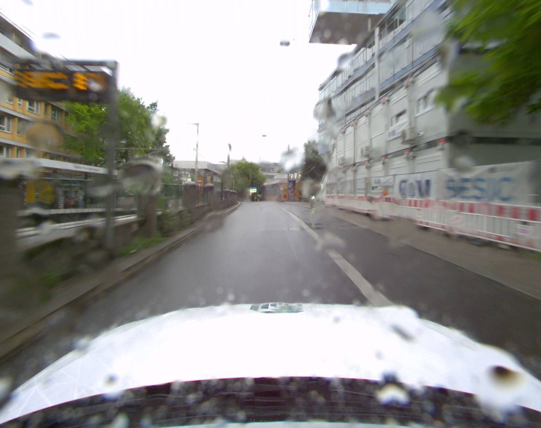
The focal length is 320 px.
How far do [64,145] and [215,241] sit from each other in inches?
1681

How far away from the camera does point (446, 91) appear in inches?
325

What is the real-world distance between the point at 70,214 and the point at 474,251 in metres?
7.85

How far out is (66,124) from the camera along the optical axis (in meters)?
47.4

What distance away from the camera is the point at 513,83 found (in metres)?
6.79

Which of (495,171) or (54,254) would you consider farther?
(495,171)

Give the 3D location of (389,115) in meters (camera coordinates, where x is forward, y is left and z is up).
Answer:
(14.14, -5.41, 4.42)

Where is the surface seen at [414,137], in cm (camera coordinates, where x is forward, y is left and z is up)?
(1137, -525, 278)

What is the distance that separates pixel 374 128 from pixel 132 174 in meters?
66.4

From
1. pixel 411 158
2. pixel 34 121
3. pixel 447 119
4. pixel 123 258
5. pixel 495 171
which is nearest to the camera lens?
pixel 123 258

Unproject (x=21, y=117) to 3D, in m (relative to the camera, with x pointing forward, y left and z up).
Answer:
(36.50, 29.07, 11.11)

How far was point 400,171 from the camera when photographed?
13.3m

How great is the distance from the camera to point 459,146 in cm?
985

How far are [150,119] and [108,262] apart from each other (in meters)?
45.1

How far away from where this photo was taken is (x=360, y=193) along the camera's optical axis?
17746 mm

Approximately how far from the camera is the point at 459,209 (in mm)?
8992

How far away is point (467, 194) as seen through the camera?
8.76m

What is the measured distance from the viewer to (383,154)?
49.2 feet

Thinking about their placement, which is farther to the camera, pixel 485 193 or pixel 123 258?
pixel 485 193

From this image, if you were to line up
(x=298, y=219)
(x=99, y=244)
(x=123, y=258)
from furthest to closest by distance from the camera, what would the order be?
(x=298, y=219) → (x=123, y=258) → (x=99, y=244)

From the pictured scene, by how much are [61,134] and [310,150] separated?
4235 centimetres

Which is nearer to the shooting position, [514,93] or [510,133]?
[514,93]

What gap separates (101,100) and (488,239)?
906 cm
